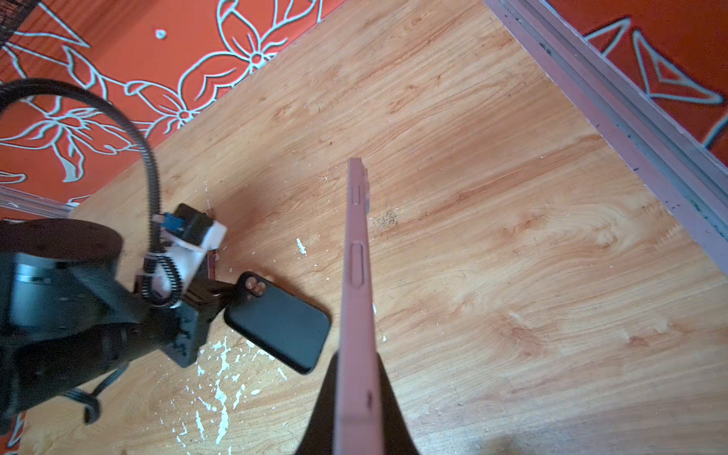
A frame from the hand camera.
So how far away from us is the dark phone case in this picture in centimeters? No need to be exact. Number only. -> 34
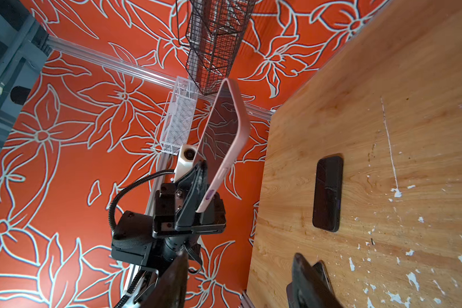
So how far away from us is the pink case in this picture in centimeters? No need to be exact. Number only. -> 15
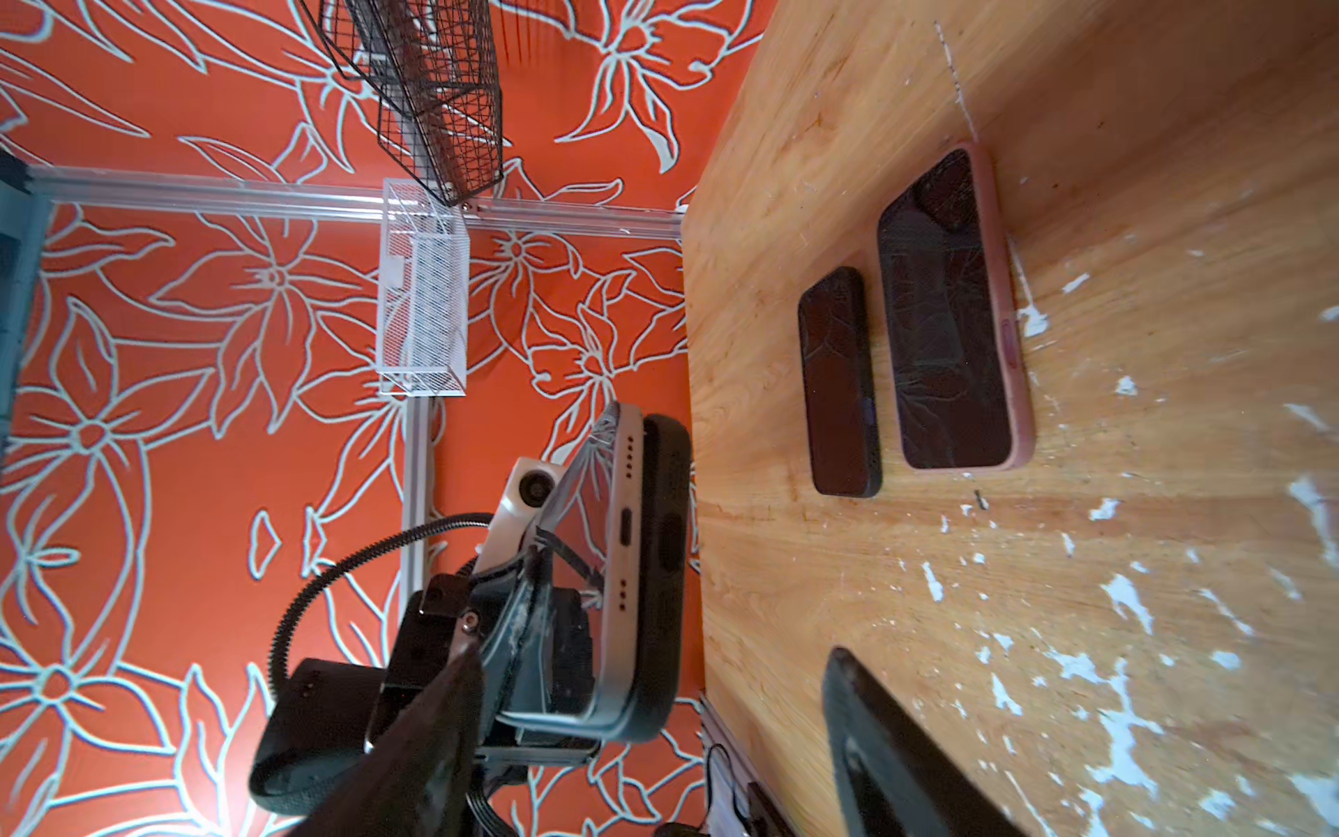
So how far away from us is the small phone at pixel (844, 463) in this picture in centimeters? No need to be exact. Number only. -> 33
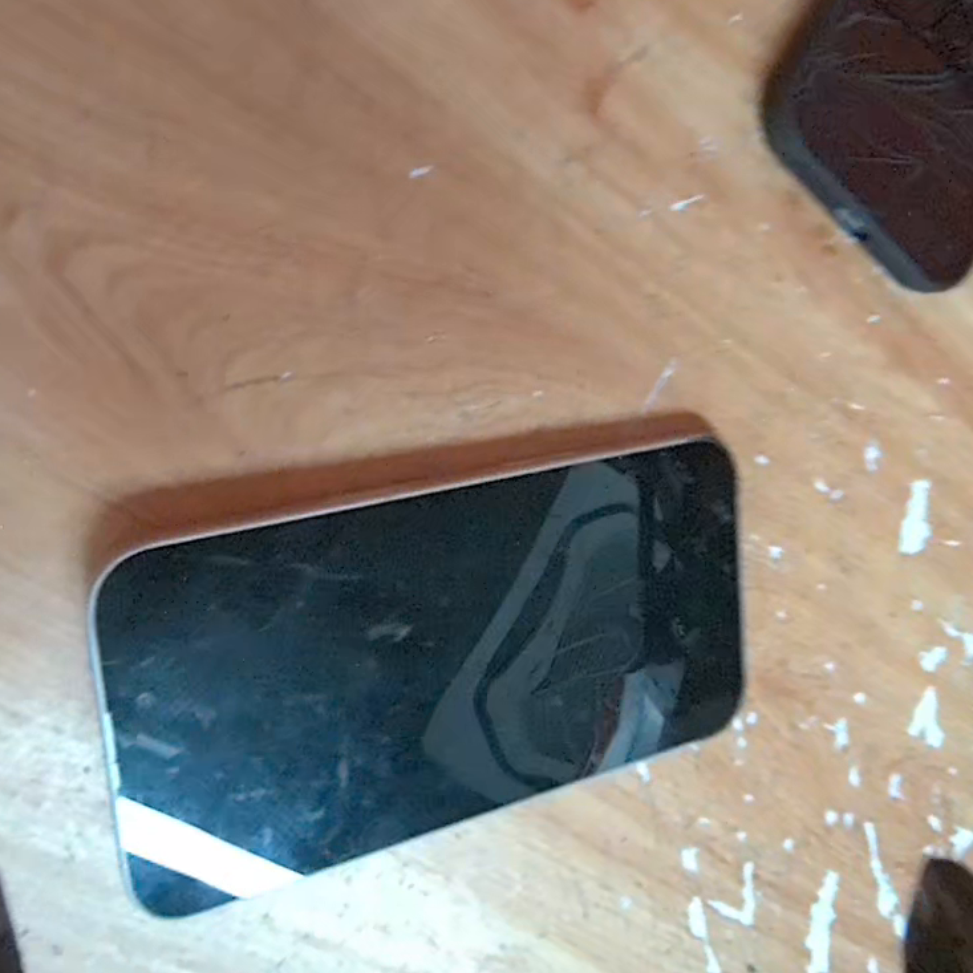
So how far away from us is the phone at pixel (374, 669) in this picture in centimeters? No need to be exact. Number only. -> 19
